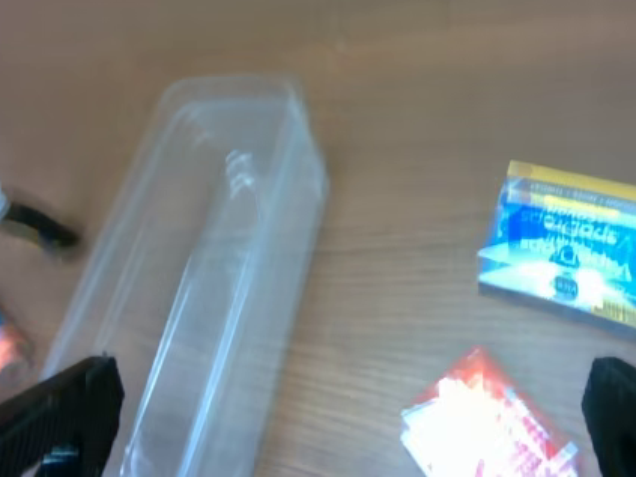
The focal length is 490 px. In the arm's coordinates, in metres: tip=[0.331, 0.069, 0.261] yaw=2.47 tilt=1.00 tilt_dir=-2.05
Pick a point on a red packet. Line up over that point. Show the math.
Red packet: pixel (475, 434)
Spot straight below the gripper: (455, 460)
Gap right in the picture ~ 0.014 m
Gap up in the picture ~ 0.013 m
Picture right, in the arm's axes = (cos(yaw), sin(yaw)) = (cos(2.47), sin(2.47)) = (-0.783, 0.622)
Picture up, in the arm's axes = (-sin(yaw), cos(yaw)) = (-0.622, -0.783)
Move = gap right * picture right + gap up * picture up = 0.014 * (-0.783, 0.622) + 0.013 * (-0.622, -0.783) = (-0.019, -0.001) m
Target = tip + move = (0.331, 0.069) + (-0.019, -0.001) = (0.312, 0.068) m
Distance to move = sqrt((-0.019)**2 + (-0.001)**2) = 0.019 m
Already lined up (within 0.02 m)? 0.019 < 0.02, so yes
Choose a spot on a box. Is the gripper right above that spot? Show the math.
Box: pixel (576, 252)
Spot straight below the gripper: (455, 460)
Gap right in the picture ~ 0.093 m
Gap up in the picture ~ 0.124 m
Picture right, in the arm's axes = (cos(yaw), sin(yaw)) = (cos(2.47), sin(2.47)) = (-0.783, 0.622)
Picture up, in the arm's axes = (-sin(yaw), cos(yaw)) = (-0.622, -0.783)
Move = gap right * picture right + gap up * picture up = 0.093 * (-0.783, 0.622) + 0.124 * (-0.622, -0.783) = (-0.150, -0.039) m
Target = tip + move = (0.331, 0.069) + (-0.150, -0.039) = (0.181, 0.030) m
Distance to move = sqrt((-0.150)**2 + (-0.039)**2) = 0.155 m
Lined up (within 0.02 m)? 0.155 >= 0.02, so no
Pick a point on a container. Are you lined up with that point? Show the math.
Container: pixel (185, 303)
Spot straight below the gripper: (455, 460)
Gap right in the picture ~ -0.227 m
Gap up in the picture ~ 0.128 m
Picture right, in the arm's axes = (cos(yaw), sin(yaw)) = (cos(2.47), sin(2.47)) = (-0.783, 0.622)
Picture up, in the arm's axes = (-sin(yaw), cos(yaw)) = (-0.622, -0.783)
Move = gap right * picture right + gap up * picture up = -0.227 * (-0.783, 0.622) + 0.128 * (-0.622, -0.783) = (0.098, -0.241) m
Target = tip + move = (0.331, 0.069) + (0.098, -0.241) = (0.429, -0.172) m
Distance to move = sqrt(0.098**2 + (-0.241)**2) = 0.260 m
Lined up (within 0.02 m)? 0.260 >= 0.02, so no
